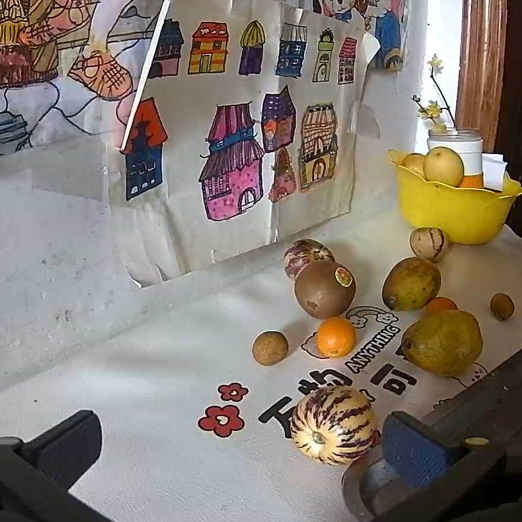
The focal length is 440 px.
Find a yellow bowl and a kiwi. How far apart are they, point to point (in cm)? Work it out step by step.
Yellow bowl: pixel (469, 217), depth ≈ 52.8 cm
Kiwi: pixel (324, 286), depth ≈ 39.2 cm
Difference across the image ≈ 25.5 cm
Depth difference = 52.8 - 39.2 = 13.6 cm
Straight-line distance = √(difference across the image² + depth difference²) = √(25.5² + 13.6²) = 28.9 cm
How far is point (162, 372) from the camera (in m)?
0.344
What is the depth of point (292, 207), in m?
0.490
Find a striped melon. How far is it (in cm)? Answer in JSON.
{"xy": [331, 422], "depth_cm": 24.5}
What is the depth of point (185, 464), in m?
0.269
